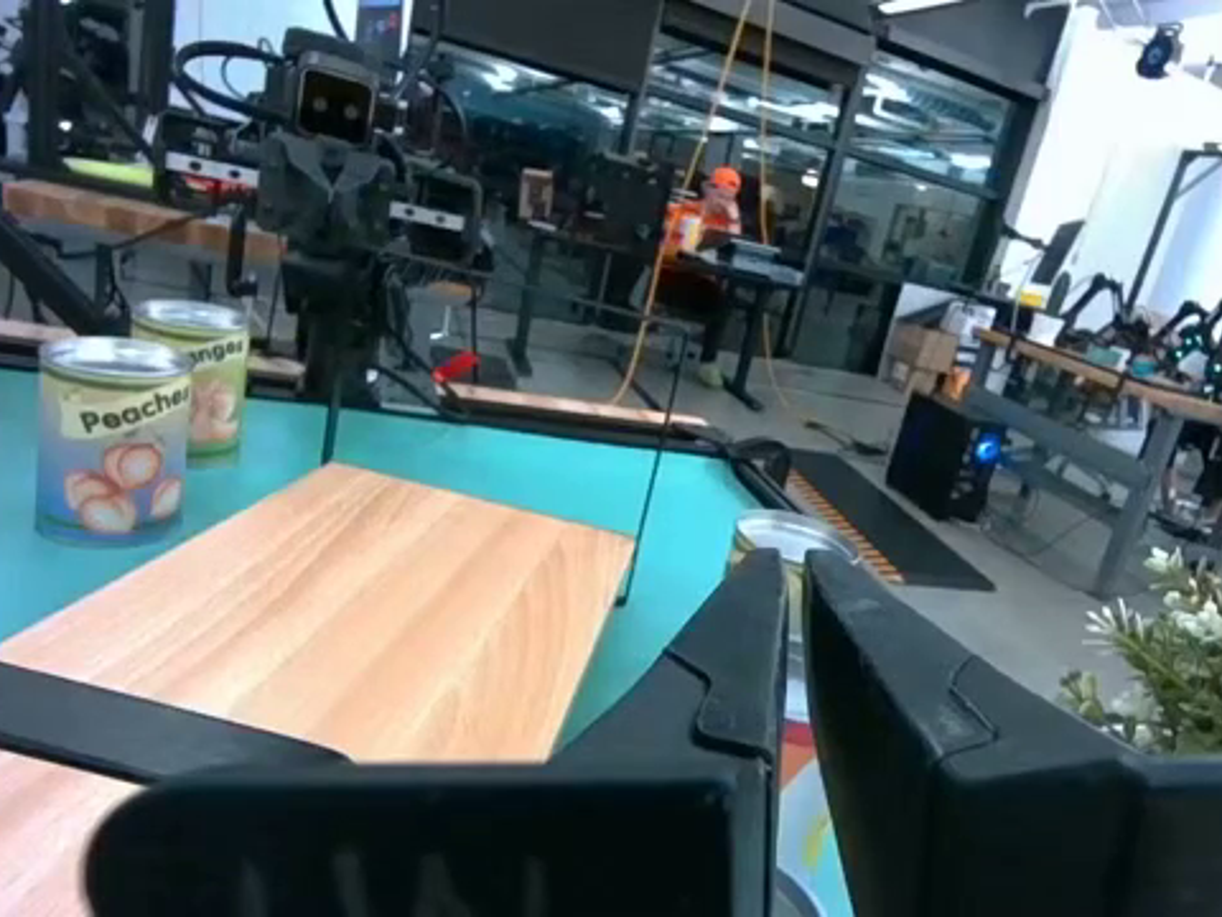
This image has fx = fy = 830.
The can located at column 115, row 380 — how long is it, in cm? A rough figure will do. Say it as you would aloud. eleven centimetres
